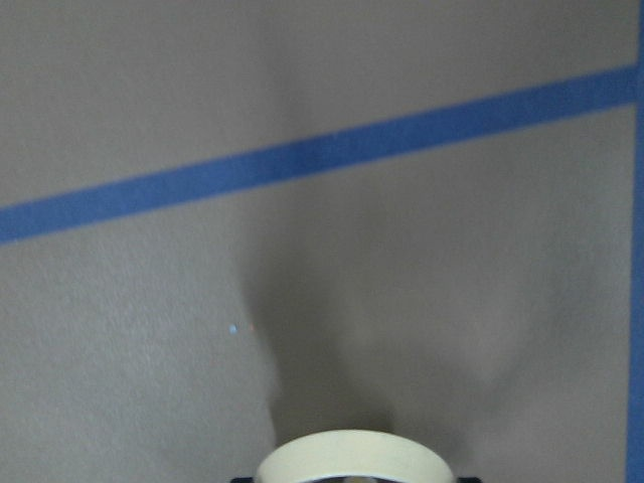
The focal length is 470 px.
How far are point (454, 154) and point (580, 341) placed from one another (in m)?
0.082

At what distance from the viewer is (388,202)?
0.153m

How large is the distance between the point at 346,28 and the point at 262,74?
0.029 meters

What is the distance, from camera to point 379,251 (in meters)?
0.157

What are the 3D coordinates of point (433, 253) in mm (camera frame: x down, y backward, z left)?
(3, -158, -38)

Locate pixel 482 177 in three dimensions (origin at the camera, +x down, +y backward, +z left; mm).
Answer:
(-21, -152, -52)

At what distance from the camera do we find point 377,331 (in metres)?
0.164

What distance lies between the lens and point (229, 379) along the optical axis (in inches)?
6.72

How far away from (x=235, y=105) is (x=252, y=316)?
71mm

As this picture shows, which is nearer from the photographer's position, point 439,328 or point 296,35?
point 296,35

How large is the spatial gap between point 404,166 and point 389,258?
31 mm

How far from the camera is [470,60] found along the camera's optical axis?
5.64 inches

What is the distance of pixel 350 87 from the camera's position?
145mm

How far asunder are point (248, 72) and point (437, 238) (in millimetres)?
81

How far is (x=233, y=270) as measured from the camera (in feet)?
0.523

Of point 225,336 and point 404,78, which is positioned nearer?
point 404,78

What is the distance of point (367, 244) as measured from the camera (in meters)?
0.156

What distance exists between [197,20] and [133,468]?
0.163 metres

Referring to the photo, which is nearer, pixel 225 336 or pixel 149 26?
pixel 149 26

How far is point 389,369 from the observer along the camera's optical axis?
0.168m

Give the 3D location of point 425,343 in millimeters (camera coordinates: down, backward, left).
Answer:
(35, -165, -36)
